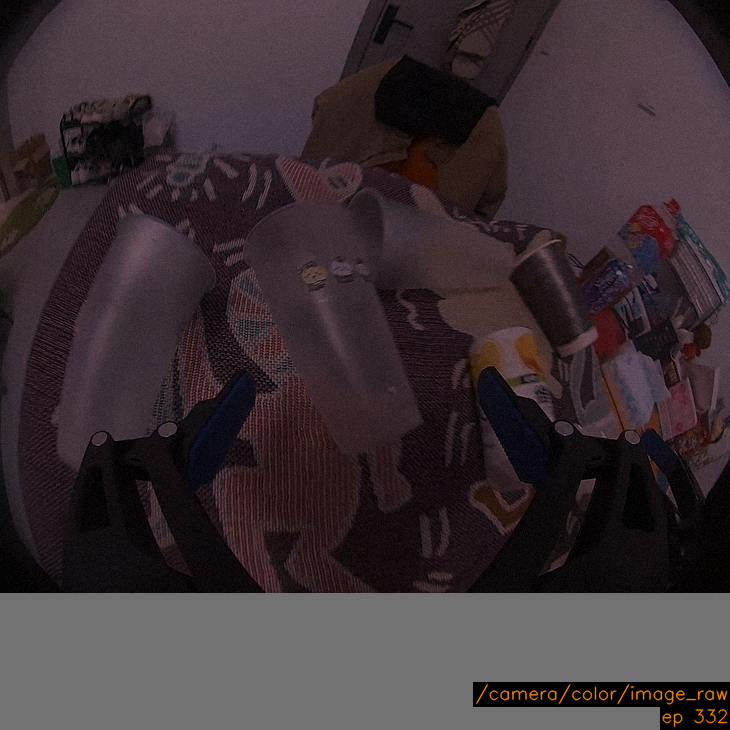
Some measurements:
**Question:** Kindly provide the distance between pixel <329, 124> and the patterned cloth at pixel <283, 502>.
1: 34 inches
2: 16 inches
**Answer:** 1

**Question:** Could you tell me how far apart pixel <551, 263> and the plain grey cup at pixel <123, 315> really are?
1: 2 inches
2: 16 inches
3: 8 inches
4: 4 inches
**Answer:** 2

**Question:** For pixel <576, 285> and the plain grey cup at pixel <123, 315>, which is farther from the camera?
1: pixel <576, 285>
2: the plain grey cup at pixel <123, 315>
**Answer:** 1

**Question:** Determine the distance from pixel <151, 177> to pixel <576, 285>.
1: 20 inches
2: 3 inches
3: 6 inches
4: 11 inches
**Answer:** 1

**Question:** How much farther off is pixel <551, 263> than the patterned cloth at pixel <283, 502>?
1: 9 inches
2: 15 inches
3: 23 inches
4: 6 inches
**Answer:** 4

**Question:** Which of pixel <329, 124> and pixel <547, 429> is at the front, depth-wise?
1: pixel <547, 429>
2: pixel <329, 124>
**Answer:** 1

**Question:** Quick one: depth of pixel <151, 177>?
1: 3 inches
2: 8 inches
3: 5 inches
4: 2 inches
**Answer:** 2

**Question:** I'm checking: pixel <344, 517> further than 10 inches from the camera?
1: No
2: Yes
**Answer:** 1

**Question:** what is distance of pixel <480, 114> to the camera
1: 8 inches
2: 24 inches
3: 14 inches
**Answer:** 2

